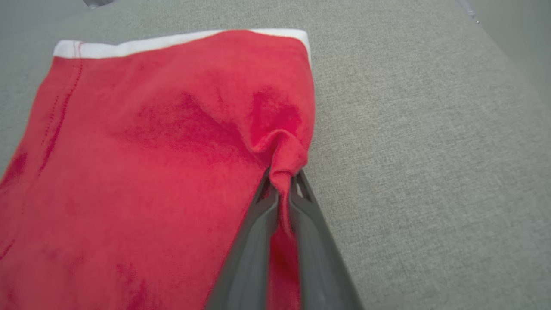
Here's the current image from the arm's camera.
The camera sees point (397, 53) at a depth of 18.7 centimetres.
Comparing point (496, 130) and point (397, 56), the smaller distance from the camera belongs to point (496, 130).
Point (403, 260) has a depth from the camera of 12.6 centimetres.
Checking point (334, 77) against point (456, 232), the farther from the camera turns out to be point (334, 77).
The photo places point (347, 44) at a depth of 19.2 centimetres.
